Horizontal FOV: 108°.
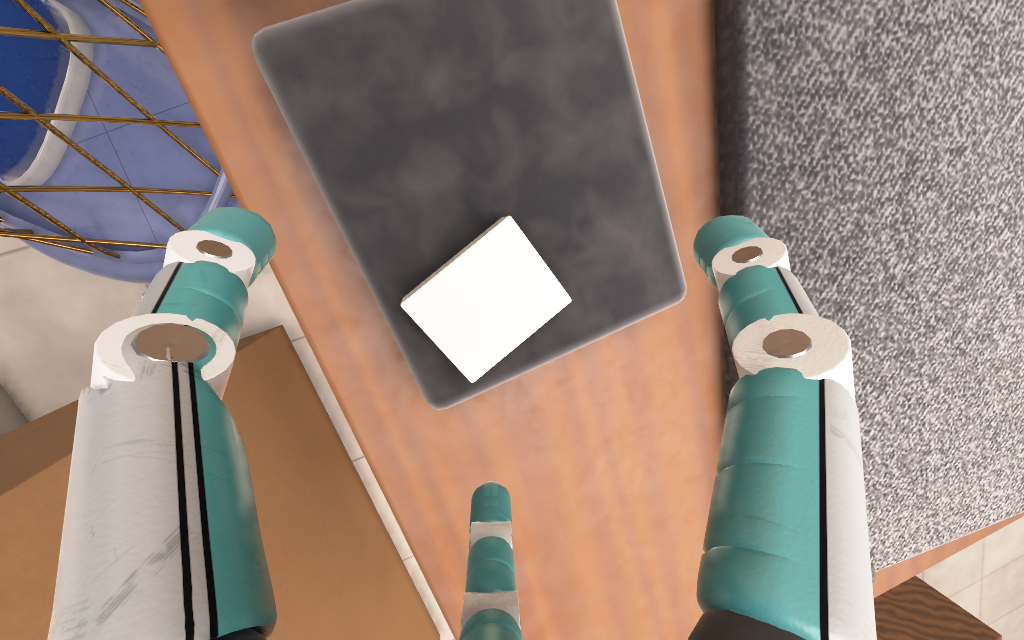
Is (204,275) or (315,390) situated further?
(315,390)

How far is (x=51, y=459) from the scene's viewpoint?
0.41 meters

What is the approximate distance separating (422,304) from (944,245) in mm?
566

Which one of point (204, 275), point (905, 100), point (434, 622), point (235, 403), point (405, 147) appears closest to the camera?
point (204, 275)

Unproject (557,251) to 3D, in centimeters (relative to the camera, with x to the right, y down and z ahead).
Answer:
(3.7, -5.6, 30.8)

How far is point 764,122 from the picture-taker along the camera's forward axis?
0.34 m

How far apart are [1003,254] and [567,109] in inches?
21.95

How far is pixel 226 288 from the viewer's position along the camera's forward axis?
8.0 cm

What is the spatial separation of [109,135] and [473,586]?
1.01m

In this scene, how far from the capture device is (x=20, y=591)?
332 millimetres

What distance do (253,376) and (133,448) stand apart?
0.90 metres

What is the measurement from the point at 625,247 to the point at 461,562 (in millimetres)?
371

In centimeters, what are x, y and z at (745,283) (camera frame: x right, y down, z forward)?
(5.3, -0.8, 8.6)

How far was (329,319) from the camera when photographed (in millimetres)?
329

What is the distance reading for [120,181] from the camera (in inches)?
24.29

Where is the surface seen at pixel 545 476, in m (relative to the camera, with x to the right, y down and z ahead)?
(0.036, 0.171, 0.410)

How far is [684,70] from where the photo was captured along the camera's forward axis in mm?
348

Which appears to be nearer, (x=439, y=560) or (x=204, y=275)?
(x=204, y=275)

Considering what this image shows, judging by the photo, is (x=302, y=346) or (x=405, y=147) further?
(x=302, y=346)

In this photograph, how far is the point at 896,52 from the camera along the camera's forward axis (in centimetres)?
35.2

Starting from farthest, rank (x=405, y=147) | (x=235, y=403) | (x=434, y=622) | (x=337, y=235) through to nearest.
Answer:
(x=434, y=622)
(x=235, y=403)
(x=337, y=235)
(x=405, y=147)

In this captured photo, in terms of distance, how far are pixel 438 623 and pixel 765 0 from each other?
173.1 centimetres

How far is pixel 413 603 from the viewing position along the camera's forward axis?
1.19 metres
